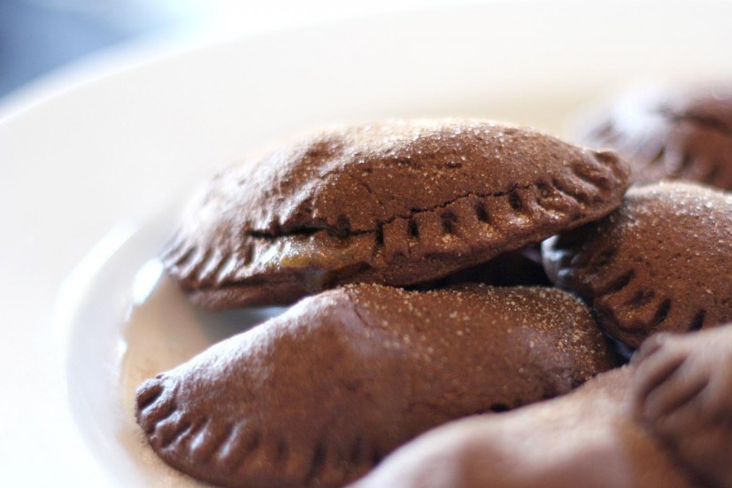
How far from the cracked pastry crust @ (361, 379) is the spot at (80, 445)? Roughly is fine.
6 centimeters
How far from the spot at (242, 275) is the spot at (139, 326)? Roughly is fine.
4 centimeters
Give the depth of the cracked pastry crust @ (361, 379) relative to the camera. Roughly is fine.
24 centimeters
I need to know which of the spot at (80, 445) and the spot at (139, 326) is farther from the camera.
the spot at (139, 326)
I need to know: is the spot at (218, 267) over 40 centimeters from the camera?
nope
